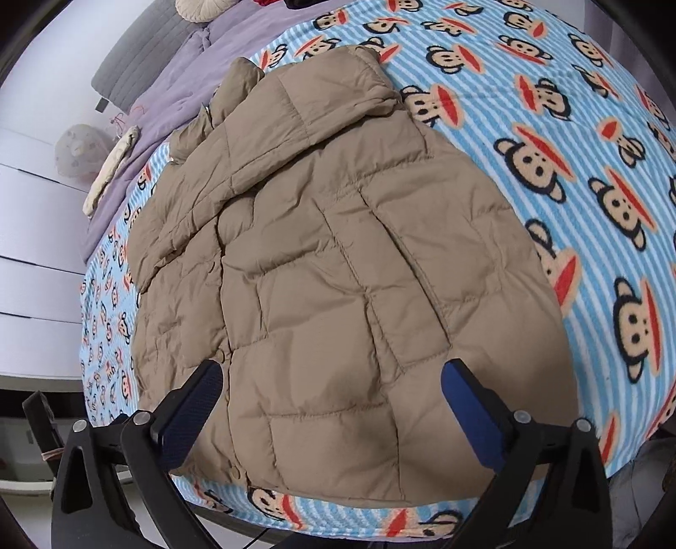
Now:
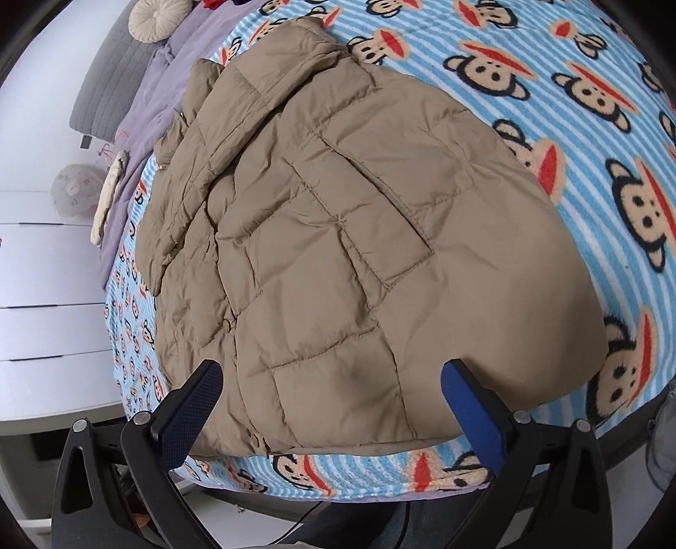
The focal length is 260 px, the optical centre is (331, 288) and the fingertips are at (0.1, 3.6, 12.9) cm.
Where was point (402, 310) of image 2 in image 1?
[414, 394]
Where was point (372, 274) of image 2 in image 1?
[391, 354]
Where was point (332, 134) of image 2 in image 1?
[373, 193]
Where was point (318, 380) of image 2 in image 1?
[319, 438]
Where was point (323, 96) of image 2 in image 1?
[372, 148]
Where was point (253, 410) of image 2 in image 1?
[241, 447]
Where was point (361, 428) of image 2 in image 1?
[354, 485]
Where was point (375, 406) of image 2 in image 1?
[372, 470]
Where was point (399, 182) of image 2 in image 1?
[435, 271]
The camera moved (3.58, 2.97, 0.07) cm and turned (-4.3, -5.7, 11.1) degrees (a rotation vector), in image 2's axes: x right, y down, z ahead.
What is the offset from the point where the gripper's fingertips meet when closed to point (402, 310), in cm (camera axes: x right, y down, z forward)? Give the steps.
In image 1: (414, 394)
Lens distortion: too large to triangulate
Depth by eye ≈ 14.1 cm
Right of the camera = (x - centre x) × depth / focal length = (402 - 331) × 14.1 / 260 = 3.9 cm
Down from the camera = (y - centre y) × depth / focal length = (310 - 288) × 14.1 / 260 = 1.2 cm
From the fingertips = (right, down, depth) - fingertips = (3.9, 1.2, 14.1) - (0.1, 3.6, 12.9) = (3.8, -2.4, 1.2) cm
Between the fingers? no
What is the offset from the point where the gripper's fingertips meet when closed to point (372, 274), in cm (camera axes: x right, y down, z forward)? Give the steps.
In image 1: (391, 354)
Lens distortion: small
Without the rotation = (391, 354) rotated by (4.3, 5.7, -11.1) degrees = (428, 320)
Parallax in x = 428 - 372 = 56 px
Pixels from centre = 428 - 331 = 97 px
Depth = (focal length × move right - pixels from centre × move ahead) / parallax = (260 × 3.58 - 97 × 0.07) / 56 = (930.8 - 6.79) / 56 = 924.01 / 56 = 16.5 cm
Right of the camera = (x - centre x) × depth / focal length = (372 - 331) × 16.5 / 260 = 2.6 cm
Down from the camera = (y - centre y) × depth / focal length = (274 - 288) × 16.5 / 260 = -0.9 cm
From the fingertips = (right, down, depth) - fingertips = (2.6, -0.9, 16.5) - (0.1, 3.6, 12.9) = (2.5, -4.5, 3.6) cm
Between the fingers? no
